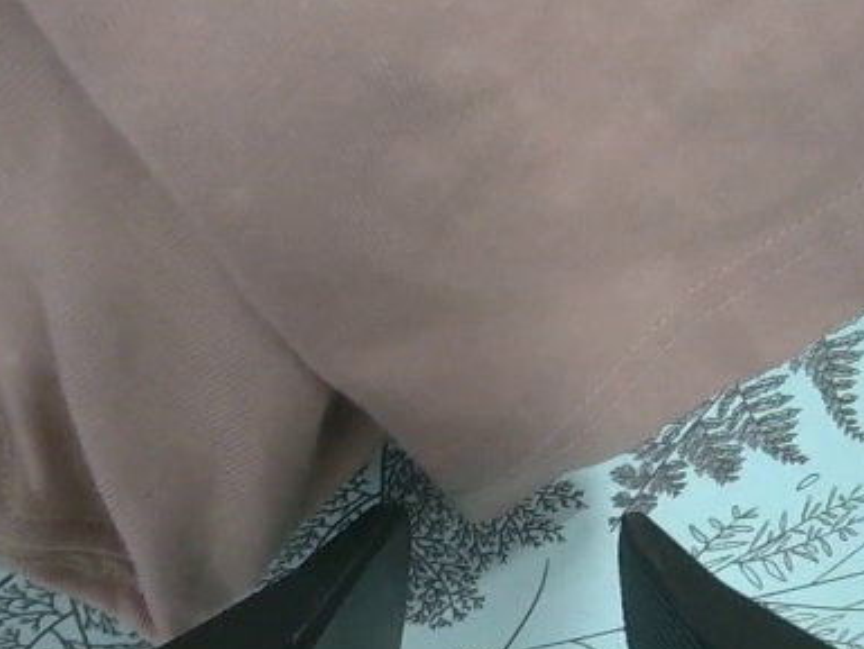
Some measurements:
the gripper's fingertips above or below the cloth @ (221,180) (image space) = below
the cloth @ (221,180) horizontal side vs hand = left
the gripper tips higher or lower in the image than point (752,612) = higher
